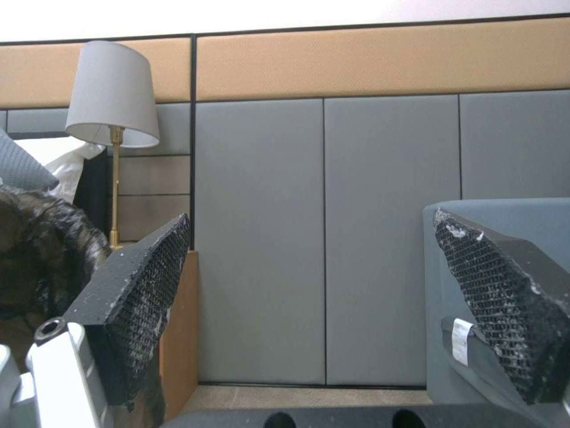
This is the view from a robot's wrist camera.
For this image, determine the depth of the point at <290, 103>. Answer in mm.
about 1050 mm
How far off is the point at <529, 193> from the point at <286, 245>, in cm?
about 87.5 cm
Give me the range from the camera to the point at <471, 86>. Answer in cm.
about 99.0 cm
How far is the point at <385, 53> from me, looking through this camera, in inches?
about 39.5 in
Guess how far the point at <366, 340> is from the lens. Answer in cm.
about 111.9 cm
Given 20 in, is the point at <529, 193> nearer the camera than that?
no
